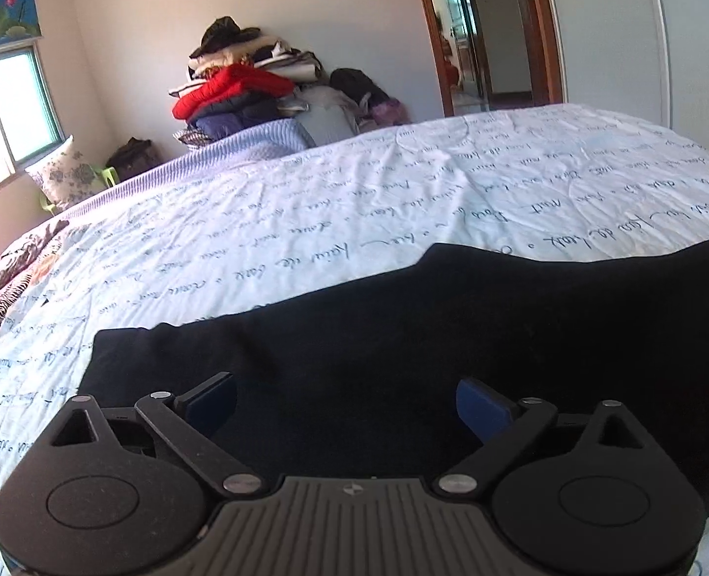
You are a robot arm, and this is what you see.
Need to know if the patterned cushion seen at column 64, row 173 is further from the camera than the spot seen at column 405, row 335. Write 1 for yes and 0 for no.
1
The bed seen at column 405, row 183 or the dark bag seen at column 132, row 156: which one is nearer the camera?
bed
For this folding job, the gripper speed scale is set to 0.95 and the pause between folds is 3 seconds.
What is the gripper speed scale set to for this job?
0.95
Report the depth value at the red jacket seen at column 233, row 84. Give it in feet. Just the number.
5.4
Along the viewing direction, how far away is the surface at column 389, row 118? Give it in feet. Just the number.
7.0
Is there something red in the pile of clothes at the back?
Yes, there is a red item in the pile.
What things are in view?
A bed, black cloth, a pile of clothes, a patterned cushion, a window, a doorway and a gripper
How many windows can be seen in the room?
There is one window.
